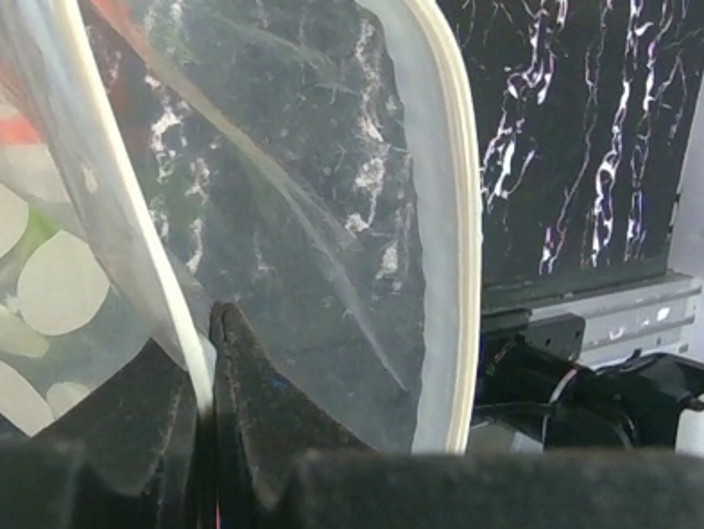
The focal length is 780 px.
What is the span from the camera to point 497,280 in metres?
0.585

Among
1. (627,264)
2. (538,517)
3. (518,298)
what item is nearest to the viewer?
(538,517)

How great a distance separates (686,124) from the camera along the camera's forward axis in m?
0.707

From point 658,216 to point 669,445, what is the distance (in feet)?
0.932

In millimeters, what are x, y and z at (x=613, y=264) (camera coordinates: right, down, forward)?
(213, -1, 690)

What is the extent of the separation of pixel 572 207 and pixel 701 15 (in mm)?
205

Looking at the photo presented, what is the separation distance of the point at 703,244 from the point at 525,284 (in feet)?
0.861

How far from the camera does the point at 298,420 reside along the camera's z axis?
8.8 centimetres

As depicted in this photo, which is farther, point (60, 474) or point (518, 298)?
point (518, 298)

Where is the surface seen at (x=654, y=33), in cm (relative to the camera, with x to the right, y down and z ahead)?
(23.0, -18.0, 63.5)

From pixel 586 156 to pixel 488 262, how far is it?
0.403 ft

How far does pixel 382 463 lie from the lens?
0.034 meters

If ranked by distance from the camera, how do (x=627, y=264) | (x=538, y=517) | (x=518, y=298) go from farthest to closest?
(x=627, y=264)
(x=518, y=298)
(x=538, y=517)

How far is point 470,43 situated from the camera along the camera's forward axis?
0.495 metres

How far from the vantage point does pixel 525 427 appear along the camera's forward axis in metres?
0.565

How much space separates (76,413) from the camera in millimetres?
87

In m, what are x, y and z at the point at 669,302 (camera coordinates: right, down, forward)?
(0.287, 0.033, 0.776)

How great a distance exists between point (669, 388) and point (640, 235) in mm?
235

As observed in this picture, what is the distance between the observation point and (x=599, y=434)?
20.40 inches

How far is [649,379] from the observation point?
0.511m

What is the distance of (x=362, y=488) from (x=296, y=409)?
0.192 ft

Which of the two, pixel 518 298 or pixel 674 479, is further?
pixel 518 298
